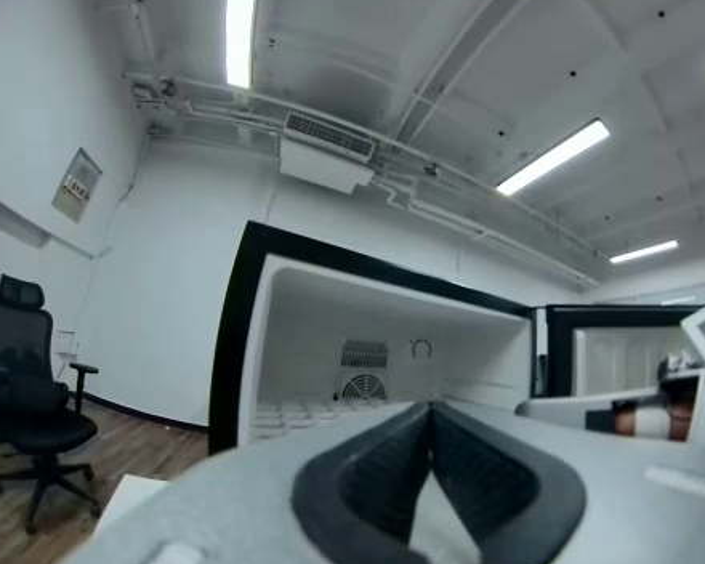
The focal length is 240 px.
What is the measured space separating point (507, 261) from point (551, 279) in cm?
138.6

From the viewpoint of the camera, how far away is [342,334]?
1.360ft

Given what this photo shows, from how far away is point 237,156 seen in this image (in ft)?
8.762

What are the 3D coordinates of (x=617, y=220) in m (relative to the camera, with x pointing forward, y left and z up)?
(2.533, -4.478, 1.154)

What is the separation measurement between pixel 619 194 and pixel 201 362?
5823 millimetres

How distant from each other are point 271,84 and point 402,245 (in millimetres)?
2353

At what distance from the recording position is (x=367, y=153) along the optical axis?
2.228 m

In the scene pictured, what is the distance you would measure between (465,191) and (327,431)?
11.074ft

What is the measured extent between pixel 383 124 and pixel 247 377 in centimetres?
284.3

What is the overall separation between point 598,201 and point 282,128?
4.461 meters

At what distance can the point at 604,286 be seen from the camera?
3.449m

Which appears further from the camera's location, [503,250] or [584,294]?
[584,294]

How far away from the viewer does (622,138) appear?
1412mm

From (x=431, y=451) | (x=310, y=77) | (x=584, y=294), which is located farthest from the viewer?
(x=584, y=294)

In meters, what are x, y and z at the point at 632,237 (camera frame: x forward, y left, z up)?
(2.721, -5.378, 0.952)

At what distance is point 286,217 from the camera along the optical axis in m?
2.718

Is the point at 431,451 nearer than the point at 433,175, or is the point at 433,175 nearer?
the point at 431,451

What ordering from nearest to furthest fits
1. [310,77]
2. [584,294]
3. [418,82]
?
1. [418,82]
2. [310,77]
3. [584,294]

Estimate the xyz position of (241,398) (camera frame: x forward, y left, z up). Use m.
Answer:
(0.172, 0.086, -0.085)

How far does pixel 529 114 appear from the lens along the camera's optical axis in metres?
1.788

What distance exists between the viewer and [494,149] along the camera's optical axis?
94.42 inches

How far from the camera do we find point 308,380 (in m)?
0.378
